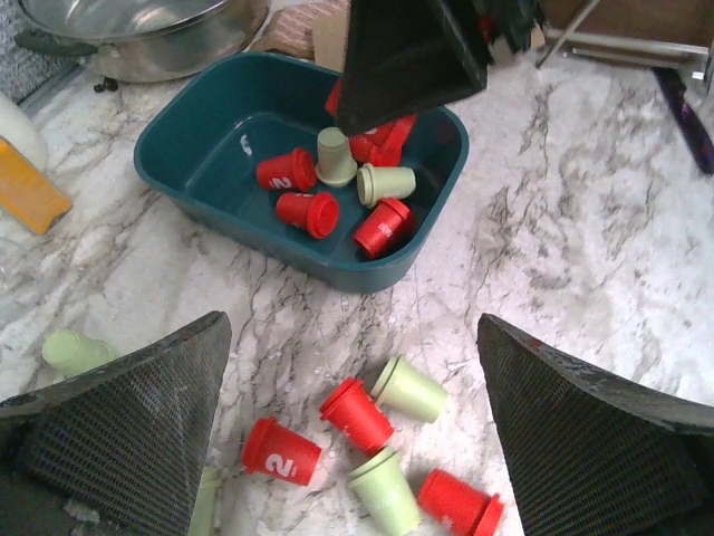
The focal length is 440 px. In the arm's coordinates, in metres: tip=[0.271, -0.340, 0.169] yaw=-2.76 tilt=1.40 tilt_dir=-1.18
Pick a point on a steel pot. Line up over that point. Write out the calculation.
Steel pot: pixel (125, 39)
Where the gripper would land: (364, 409)
Error right in the picture ≈ -0.211 m
Error up in the picture ≈ 0.317 m
Picture right, in the arm's axes = (cos(yaw), sin(yaw)) = (cos(-2.76), sin(-2.76)) = (-0.928, -0.372)
Picture up, in the arm's axes = (-sin(yaw), cos(yaw)) = (0.372, -0.928)
Move = error right * picture right + error up * picture up = -0.211 * (-0.928, -0.372) + 0.317 * (0.372, -0.928) = (0.314, -0.216) m
Goal = tip + move = (0.271, -0.340) + (0.314, -0.216) = (0.585, -0.556) m
Distance to move = sqrt(0.314^2 + (-0.216)^2) = 0.381 m
Lined up already (within 0.02 m)? 0.381 >= 0.02, so no
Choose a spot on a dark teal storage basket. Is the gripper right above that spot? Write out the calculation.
Dark teal storage basket: pixel (253, 106)
Where the gripper would land: (364, 409)
Error right in the picture ≈ -0.106 m
Error up in the picture ≈ 0.290 m
Picture right, in the arm's axes = (cos(yaw), sin(yaw)) = (cos(-2.76), sin(-2.76)) = (-0.928, -0.372)
Picture up, in the arm's axes = (-sin(yaw), cos(yaw)) = (0.372, -0.928)
Move = error right * picture right + error up * picture up = -0.106 * (-0.928, -0.372) + 0.290 * (0.372, -0.928) = (0.206, -0.230) m
Goal = tip + move = (0.271, -0.340) + (0.206, -0.230) = (0.477, -0.570) m
Distance to move = sqrt(0.206^2 + (-0.230)^2) = 0.309 m
Lined up (within 0.02 m)? 0.309 >= 0.02, so no
